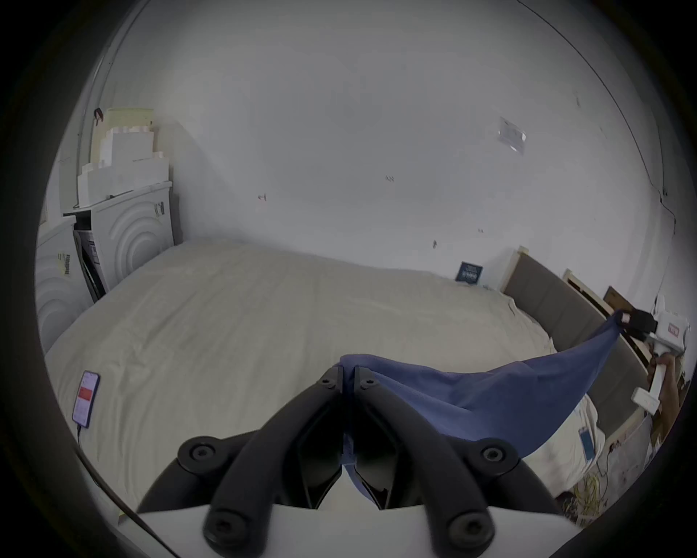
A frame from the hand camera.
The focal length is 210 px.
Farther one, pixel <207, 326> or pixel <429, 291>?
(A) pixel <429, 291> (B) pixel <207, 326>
(A)
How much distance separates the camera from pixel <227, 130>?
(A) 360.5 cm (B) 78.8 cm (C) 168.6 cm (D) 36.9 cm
(B)
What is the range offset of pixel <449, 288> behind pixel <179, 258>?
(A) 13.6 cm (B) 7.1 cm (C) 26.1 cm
(C)
